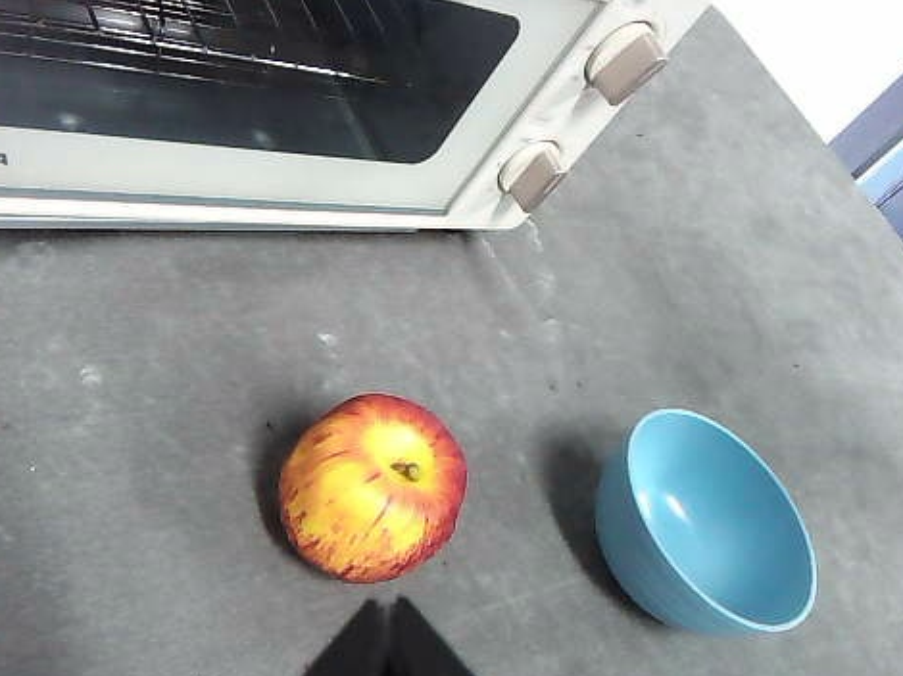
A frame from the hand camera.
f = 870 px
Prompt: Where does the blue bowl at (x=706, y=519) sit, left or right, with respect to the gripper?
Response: Right, as far as I can tell.

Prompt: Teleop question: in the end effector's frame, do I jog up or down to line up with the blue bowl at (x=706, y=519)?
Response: Go down.

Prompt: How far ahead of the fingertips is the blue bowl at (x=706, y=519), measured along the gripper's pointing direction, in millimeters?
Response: About 332 millimeters.

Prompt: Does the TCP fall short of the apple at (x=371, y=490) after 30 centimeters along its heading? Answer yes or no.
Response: no

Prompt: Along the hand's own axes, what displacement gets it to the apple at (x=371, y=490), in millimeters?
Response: Move the gripper 8 millimeters to the left, 73 millimeters down and 194 millimeters forward.

